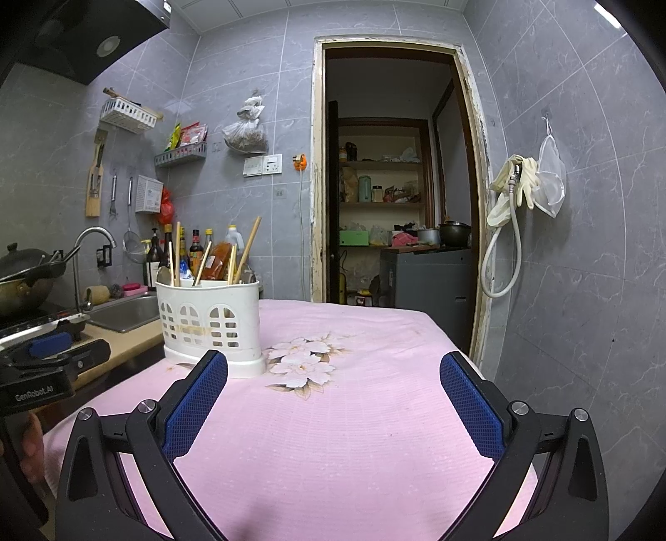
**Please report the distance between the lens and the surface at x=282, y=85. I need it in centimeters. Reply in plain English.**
Along the camera's viewing axis, the surface at x=282, y=85 is 91.3 centimeters out.

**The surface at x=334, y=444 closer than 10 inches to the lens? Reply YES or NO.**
YES.

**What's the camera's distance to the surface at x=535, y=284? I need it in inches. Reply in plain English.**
Along the camera's viewing axis, the surface at x=535, y=284 is 28.1 inches out.

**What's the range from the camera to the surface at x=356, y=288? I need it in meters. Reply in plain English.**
Along the camera's viewing axis, the surface at x=356, y=288 is 2.227 meters out.

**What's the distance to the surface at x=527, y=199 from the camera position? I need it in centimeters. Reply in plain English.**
In camera coordinates, the surface at x=527, y=199 has a depth of 62.0 centimeters.

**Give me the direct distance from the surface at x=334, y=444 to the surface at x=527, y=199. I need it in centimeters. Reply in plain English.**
Measured point to point, the surface at x=334, y=444 and the surface at x=527, y=199 are 86.4 centimeters apart.

